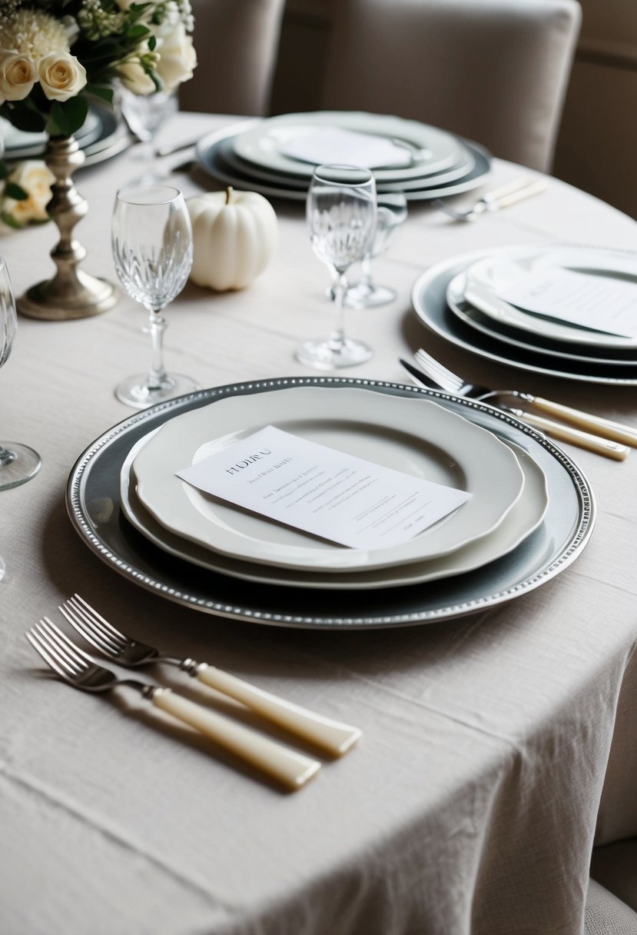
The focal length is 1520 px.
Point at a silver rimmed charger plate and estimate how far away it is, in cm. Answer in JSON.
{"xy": [328, 605], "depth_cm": 91.3}
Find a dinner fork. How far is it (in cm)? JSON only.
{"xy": [210, 678], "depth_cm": 86.2}
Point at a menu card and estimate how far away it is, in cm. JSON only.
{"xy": [322, 490], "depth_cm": 101.1}
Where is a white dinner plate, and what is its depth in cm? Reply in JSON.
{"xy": [351, 579], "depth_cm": 91.9}
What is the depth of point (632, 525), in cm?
102.9
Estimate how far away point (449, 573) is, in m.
0.912
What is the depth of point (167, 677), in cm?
88.5
